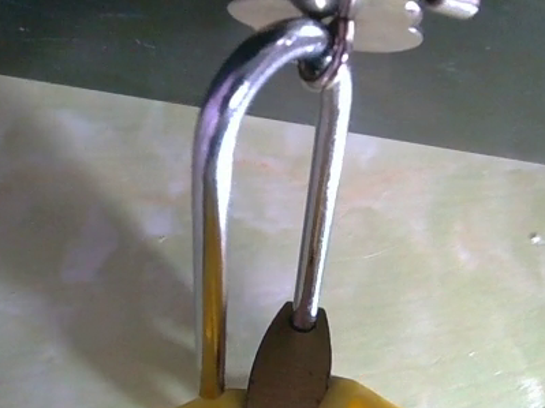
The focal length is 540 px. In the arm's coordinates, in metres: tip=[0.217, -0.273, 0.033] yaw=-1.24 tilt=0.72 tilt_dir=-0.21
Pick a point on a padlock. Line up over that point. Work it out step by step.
Padlock: pixel (290, 359)
Going straight down, the gripper lands at: (278, 382)
Error right in the image: about -0.002 m
Error up in the image: about 0.006 m
Image right, in the arm's axes = (cos(yaw), sin(yaw)) = (cos(-1.24), sin(-1.24)) = (0.325, -0.946)
Image up, in the arm's axes = (-sin(yaw), cos(yaw)) = (0.946, 0.325)
Move = error right * image right + error up * image up = -0.002 * (0.325, -0.946) + 0.006 * (0.946, 0.325) = (0.005, 0.004) m
Target = tip + move = (0.217, -0.273) + (0.005, 0.004) = (0.222, -0.269) m
Length of the move = sqrt(0.005^2 + 0.004^2) = 0.006 m
Lined up already (within 0.02 m)? 0.006 < 0.02, so yes
